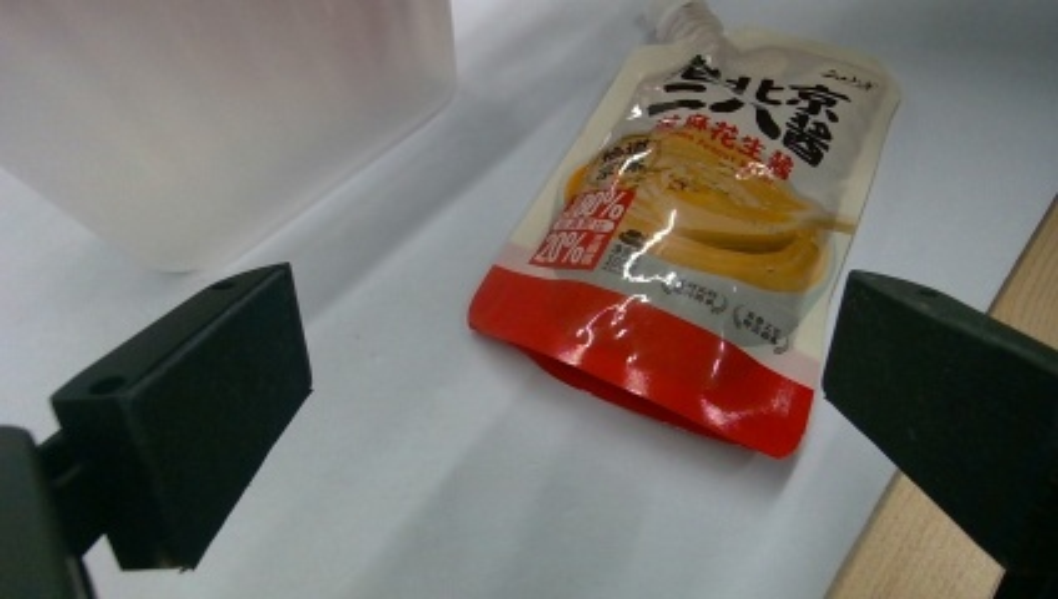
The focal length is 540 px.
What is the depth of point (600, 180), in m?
0.17
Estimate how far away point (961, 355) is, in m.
0.07
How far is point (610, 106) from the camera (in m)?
0.19
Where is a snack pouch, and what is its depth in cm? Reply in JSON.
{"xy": [655, 288], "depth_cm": 13.6}
